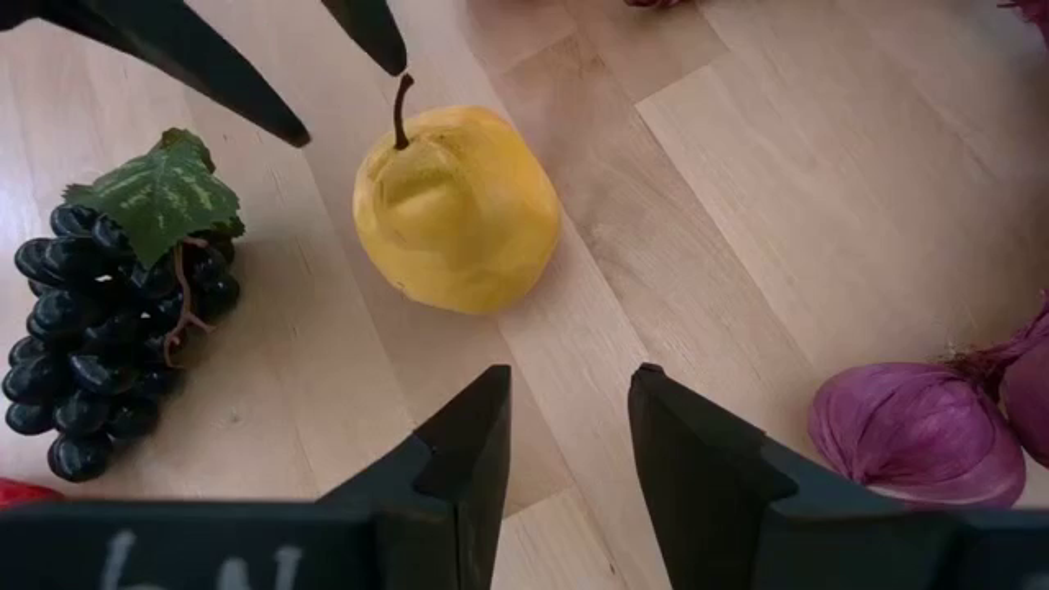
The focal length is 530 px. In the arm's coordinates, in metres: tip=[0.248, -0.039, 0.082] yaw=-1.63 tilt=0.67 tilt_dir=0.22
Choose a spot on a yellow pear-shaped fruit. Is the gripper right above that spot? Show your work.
Yellow pear-shaped fruit: at (456, 205)
Spot straight below the gripper: (605, 411)
Offset right in the picture ≈ -0.041 m
Offset up in the picture ≈ 0.061 m
Picture right, in the arm's axes = (cos(yaw), sin(yaw)) = (cos(-1.63), sin(-1.63)) = (-0.059, -0.998)
Picture up, in the arm's axes = (-sin(yaw), cos(yaw)) = (0.998, -0.059)
Move = offset right * picture right + offset up * picture up = -0.041 * (-0.059, -0.998) + 0.061 * (0.998, -0.059) = (0.063, 0.037) m
Goal = tip + move = (0.248, -0.039) + (0.063, 0.037) = (0.311, -0.002) m
Distance to move = sqrt(0.063^2 + 0.037^2) = 0.073 m
Lined up (within 0.02 m)? 0.073 >= 0.02, so no
